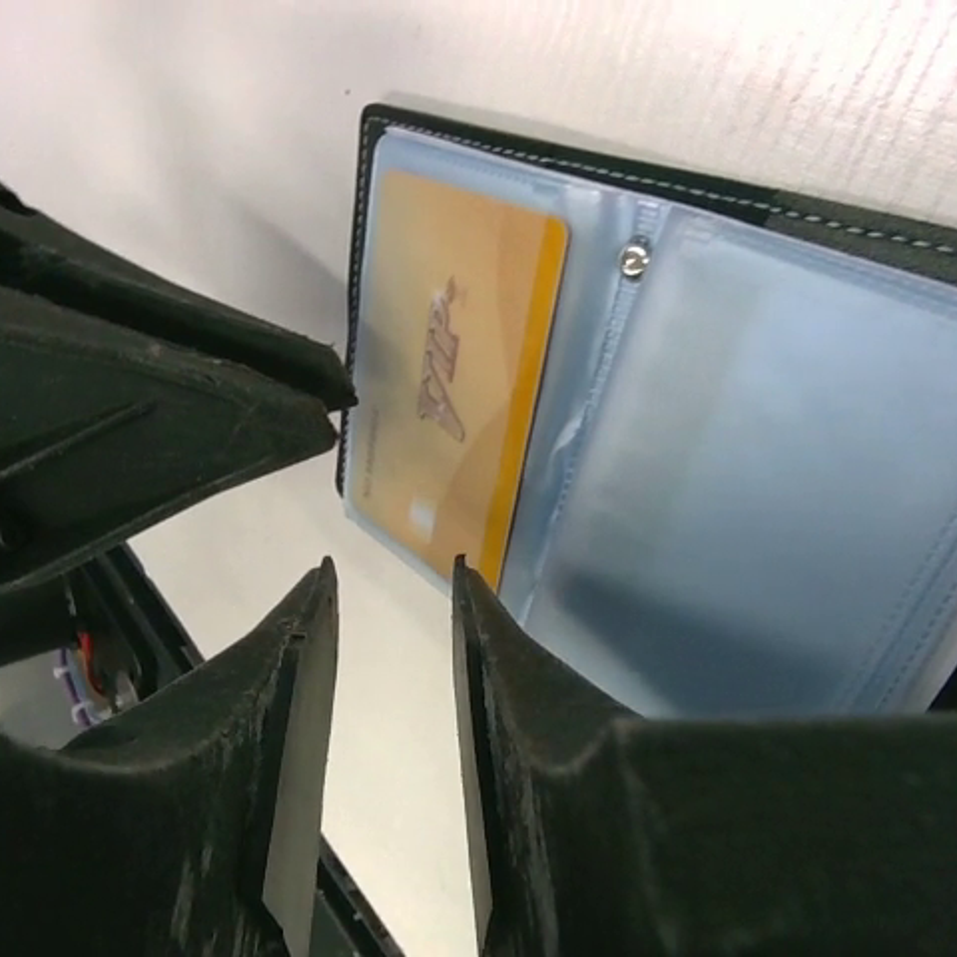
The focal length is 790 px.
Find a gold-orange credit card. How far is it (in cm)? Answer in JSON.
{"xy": [463, 270], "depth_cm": 15.7}
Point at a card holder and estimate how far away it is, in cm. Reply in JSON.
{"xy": [786, 487], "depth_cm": 12.1}
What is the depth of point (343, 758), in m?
0.263
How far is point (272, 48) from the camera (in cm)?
21.2
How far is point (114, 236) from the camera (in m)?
0.322
